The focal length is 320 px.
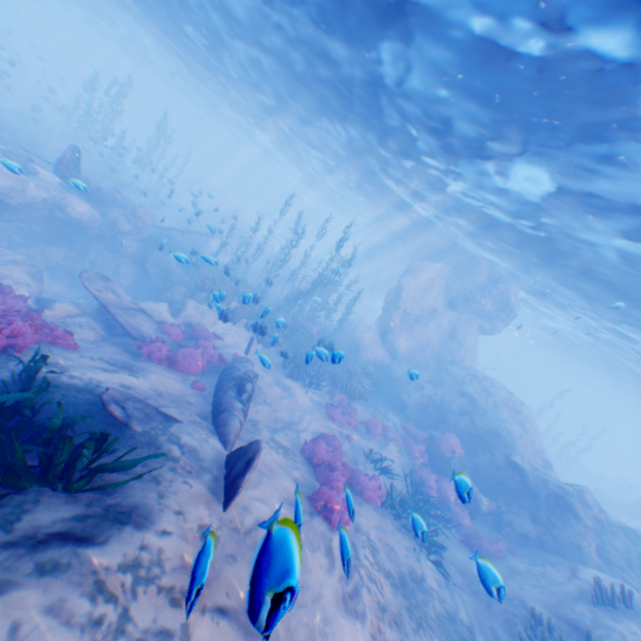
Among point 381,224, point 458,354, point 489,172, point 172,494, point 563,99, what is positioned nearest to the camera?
point 172,494

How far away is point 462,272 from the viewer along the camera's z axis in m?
26.3

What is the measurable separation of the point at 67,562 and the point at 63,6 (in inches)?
2579

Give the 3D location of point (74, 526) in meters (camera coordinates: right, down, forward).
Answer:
(-2.39, 2.00, 3.11)

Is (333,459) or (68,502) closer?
(68,502)

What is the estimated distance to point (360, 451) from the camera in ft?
46.7

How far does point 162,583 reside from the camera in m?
3.08

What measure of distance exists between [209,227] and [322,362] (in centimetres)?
955

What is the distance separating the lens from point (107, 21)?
33094 mm

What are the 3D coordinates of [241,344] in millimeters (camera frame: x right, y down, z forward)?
(-3971, 1189, 16188)

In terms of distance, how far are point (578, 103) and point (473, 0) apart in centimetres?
354

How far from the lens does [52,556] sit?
2.69 meters

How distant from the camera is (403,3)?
334 inches

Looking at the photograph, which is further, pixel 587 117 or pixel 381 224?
pixel 381 224

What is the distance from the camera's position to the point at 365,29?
1028 cm

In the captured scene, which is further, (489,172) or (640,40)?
(489,172)

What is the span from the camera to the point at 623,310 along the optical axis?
57.6 feet

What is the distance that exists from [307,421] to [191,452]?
27.2ft

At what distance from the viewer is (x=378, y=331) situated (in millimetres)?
26234

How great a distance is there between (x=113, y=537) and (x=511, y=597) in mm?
12553

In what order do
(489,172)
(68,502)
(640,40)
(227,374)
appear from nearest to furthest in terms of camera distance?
(68,502), (640,40), (227,374), (489,172)

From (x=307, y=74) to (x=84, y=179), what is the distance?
42.5 ft

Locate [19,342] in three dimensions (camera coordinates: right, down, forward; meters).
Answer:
(-5.91, 0.42, 6.30)
